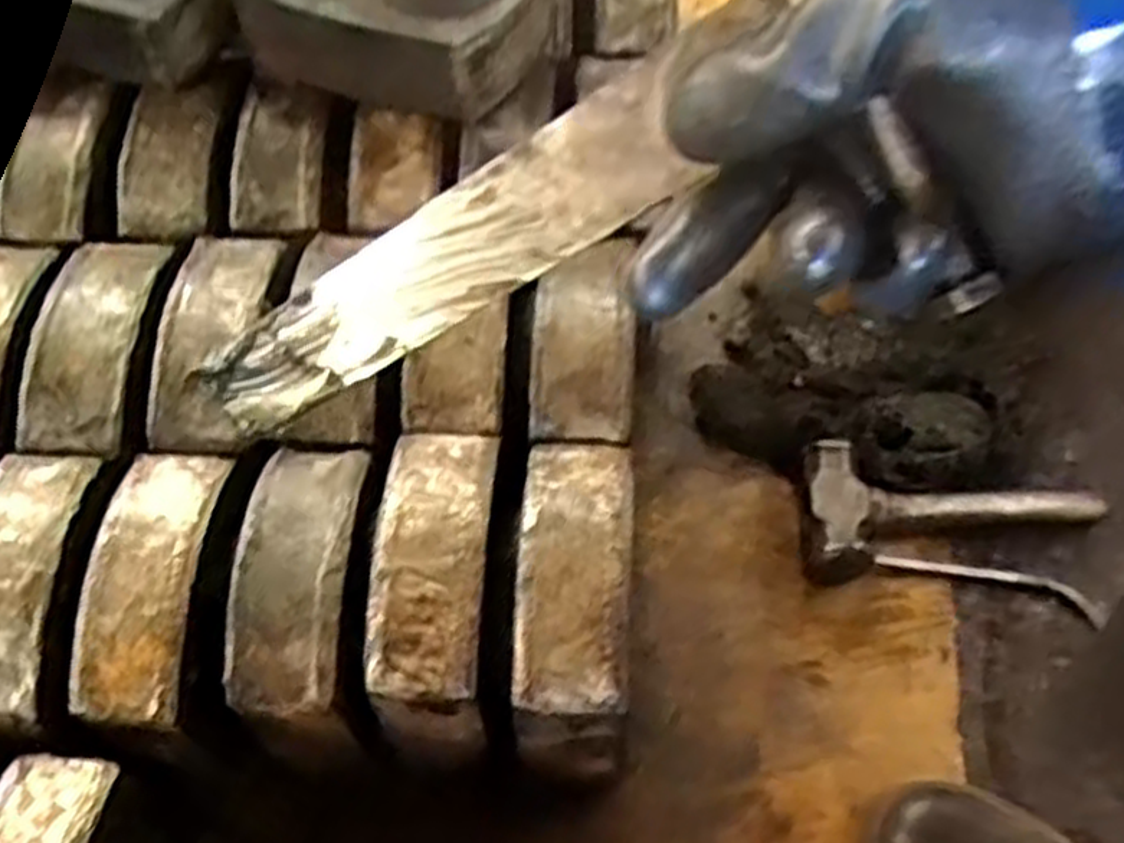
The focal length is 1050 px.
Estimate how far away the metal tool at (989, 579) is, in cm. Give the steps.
Edge pixels: (873, 553), (1105, 616)
Actual size across the line of sight ≈ 17.1 cm
Size in pixels = √((1105 - 873)² + (616 - 553)²) = 240 px
Depth = focal length · actual size / size in pixels = 1050 · 17.1 / 240 = 74.8 cm
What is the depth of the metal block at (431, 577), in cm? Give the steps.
Edge pixels: (437, 433), (422, 760)
Actual size across the line of sight ≈ 18.1 cm
Size in pixels = √((437 - 422)² + (760 - 433)²) = 327 px
Depth = focal length · actual size / size in pixels = 1050 · 18.1 / 327 = 58.1 cm
